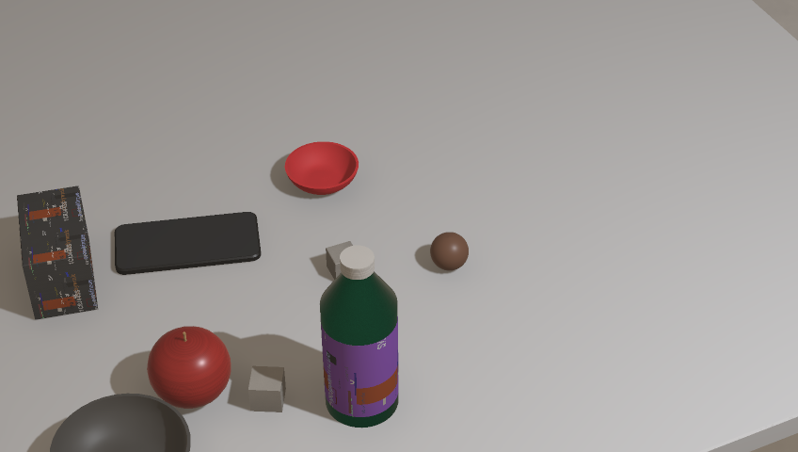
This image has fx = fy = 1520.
I'm wondering how far the bowl near x=322, y=168 is from the box near x=56, y=252. [centimeters] Roughly is fine. Digits only.
Answer: 33
Please determine whether the bottle near x=359, y=343 is closer to the camera than the phone near x=186, y=243.
Answer: Yes
Find the depth of the box near x=56, y=252. [centimeters] Roughly is fine. Digits only.
Answer: 148
